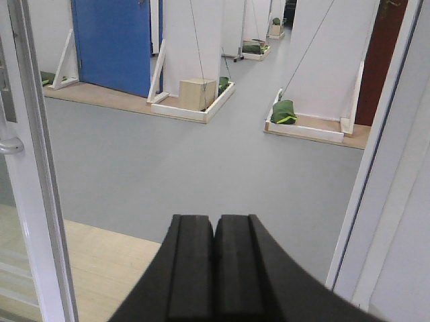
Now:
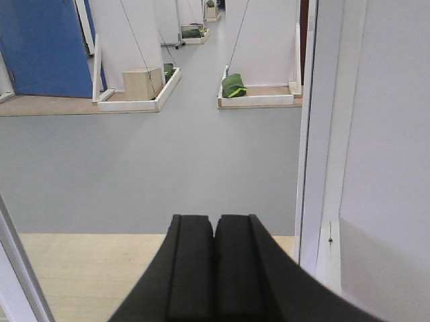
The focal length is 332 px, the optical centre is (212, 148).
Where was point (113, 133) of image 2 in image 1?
[160, 137]
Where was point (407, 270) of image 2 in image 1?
out of view
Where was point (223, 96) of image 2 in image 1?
[271, 120]
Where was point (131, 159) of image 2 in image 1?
[172, 167]
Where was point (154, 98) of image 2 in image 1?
[204, 110]
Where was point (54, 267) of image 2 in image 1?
[85, 260]
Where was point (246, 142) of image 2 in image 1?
[285, 173]
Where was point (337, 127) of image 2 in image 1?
[387, 220]
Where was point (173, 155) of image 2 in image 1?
[212, 172]
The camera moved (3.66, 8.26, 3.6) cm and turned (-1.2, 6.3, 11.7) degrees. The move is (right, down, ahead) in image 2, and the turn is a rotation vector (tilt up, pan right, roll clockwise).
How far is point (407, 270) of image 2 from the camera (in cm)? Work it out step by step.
Match in image 1: out of view, so can't triangulate
Estimated depth ≈ 63.1 cm
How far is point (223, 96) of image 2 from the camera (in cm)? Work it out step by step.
Match in image 1: (271, 120)
Lens distortion: small
Without the rotation = (271, 120) rotated by (1.2, -6.3, -11.7) degrees = (227, 106)
Disparity in y = 106 - 96 = 10 px
Pixels from centre = 106 - 148 = -42 px
Depth = (focal length * move down - pixels from centre * move ahead) / disparity = (332 * 8.26 - (-42) * 3.6) / 10 = (2742.32 - (-151.2)) / 10 = 2893.52 / 10 = 289.4 cm
